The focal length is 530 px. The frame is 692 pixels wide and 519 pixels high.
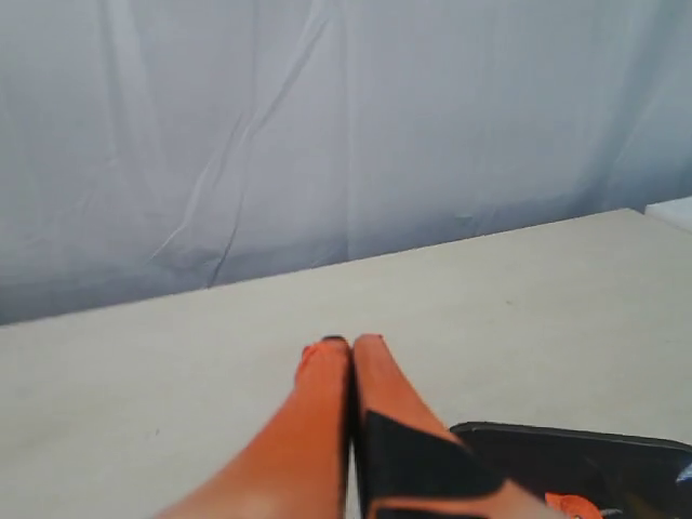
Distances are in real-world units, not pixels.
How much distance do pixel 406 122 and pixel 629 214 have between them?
510 millimetres

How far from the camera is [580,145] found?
0.965 m

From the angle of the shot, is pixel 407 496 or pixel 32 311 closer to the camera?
pixel 407 496

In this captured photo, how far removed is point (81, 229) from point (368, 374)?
2.170 feet

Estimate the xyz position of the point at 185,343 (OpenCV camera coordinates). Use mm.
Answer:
(-179, 122, 603)

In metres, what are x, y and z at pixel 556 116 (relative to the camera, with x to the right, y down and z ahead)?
(0.359, -0.202, 0.910)

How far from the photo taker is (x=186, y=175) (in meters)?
0.699

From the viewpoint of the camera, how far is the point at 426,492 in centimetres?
6.3

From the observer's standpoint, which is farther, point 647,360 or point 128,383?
point 647,360

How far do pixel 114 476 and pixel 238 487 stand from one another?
45.0 centimetres

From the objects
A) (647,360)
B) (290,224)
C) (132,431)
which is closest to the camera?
(132,431)

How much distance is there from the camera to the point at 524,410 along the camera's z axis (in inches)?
21.23

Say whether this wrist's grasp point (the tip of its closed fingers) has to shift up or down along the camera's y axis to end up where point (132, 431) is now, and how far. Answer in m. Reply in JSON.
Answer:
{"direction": "down", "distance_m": 0.146}

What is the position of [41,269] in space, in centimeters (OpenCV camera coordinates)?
(-37.4, 4.2, 66.5)

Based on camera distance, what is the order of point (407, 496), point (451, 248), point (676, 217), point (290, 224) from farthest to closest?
point (676, 217), point (451, 248), point (290, 224), point (407, 496)

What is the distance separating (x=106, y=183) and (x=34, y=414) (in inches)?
11.05

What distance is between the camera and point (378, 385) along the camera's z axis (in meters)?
0.092

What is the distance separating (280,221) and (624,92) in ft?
2.142

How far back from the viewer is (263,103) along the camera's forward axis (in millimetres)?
700

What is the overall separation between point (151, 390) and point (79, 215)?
0.844 ft

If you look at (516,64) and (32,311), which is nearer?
(32,311)

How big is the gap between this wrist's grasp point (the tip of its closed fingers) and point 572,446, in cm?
38.6

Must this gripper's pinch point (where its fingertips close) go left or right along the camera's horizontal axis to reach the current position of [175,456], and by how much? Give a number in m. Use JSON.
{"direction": "left", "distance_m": 0.147}

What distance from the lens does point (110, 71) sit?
2.001 ft

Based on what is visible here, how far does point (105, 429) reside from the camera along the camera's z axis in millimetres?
487

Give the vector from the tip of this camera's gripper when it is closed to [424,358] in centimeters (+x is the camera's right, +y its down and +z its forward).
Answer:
(8.9, 10.7, 48.3)

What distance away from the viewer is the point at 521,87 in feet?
2.797
